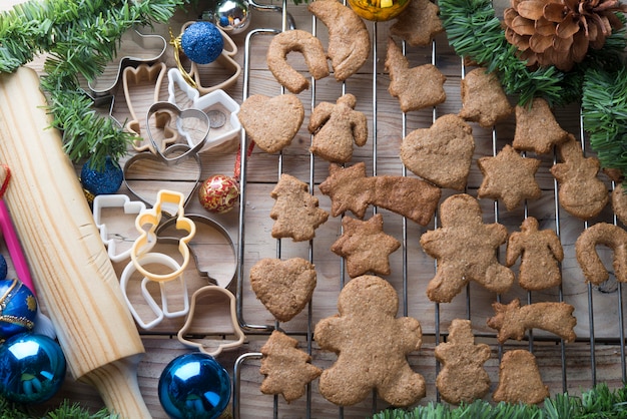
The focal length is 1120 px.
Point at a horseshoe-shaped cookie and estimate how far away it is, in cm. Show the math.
Pixel: (301, 47)
Opposite edges: (276, 34), (316, 79)
Span in pixels = √((316 − 276)² + (79 − 34)²) = 60 px
Physical span ≈ 4.8 cm
Depth = focal length × physical span / span in pixels = 1120 × 4.8 / 60 = 89.6 cm
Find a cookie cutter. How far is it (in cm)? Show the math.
Pixel: (151, 237)
Opposite edges: (150, 280), (172, 190)
Span in pixels = √((172 − 150)² + (280 − 190)²) = 93 px
Physical span ≈ 7.2 cm
Depth = focal length × physical span / span in pixels = 1120 × 7.2 / 93 = 86.7 cm
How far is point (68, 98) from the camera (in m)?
0.87
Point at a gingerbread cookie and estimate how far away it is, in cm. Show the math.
Pixel: (370, 346)
Opposite edges: (361, 277), (382, 398)
Span in pixels = √((382 − 361)² + (398 − 277)²) = 123 px
Physical span ≈ 9.4 cm
Depth = focal length × physical span / span in pixels = 1120 × 9.4 / 123 = 85.6 cm
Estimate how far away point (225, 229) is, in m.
0.91
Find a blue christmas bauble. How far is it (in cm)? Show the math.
Pixel: (202, 42)
Opposite edges: (185, 29), (218, 56)
Span in pixels = √((218 − 185)² + (56 − 29)²) = 43 px
Physical span ≈ 3.5 cm
Depth = focal length × physical span / span in pixels = 1120 × 3.5 / 43 = 91.2 cm
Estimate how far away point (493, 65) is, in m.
0.89
